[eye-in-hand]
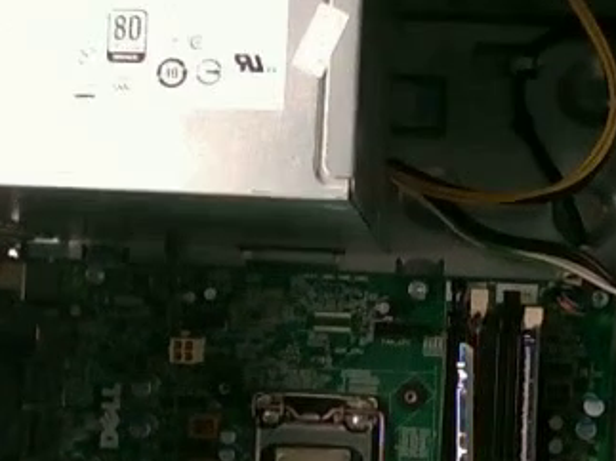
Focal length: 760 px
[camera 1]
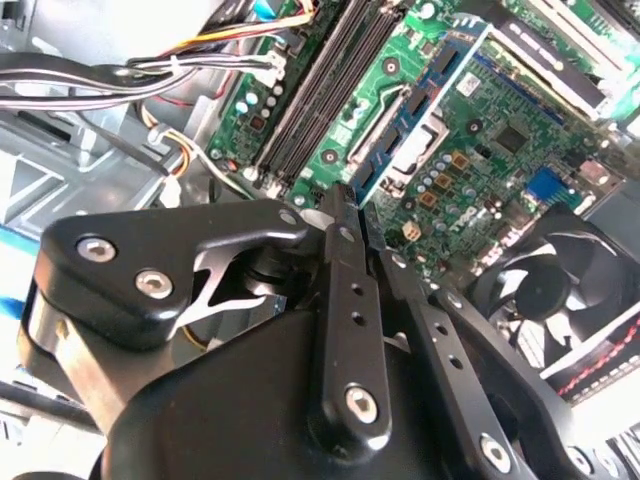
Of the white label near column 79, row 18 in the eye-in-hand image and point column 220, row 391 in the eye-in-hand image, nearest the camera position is the white label near column 79, row 18 in the eye-in-hand image.
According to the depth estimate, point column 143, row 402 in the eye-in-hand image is 12.3 inches from the camera.
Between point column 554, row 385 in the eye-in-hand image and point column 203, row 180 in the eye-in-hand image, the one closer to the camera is point column 203, row 180 in the eye-in-hand image.
